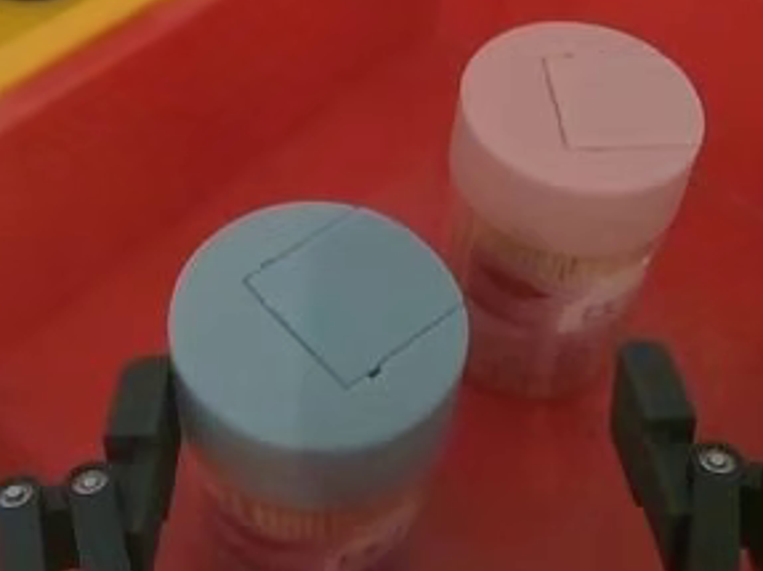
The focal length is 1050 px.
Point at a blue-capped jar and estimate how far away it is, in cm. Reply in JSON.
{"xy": [312, 365], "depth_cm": 16.6}
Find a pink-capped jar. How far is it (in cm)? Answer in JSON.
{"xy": [575, 195], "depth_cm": 19.9}
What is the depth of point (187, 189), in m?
0.283
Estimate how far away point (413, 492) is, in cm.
18.2
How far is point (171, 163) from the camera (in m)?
0.272
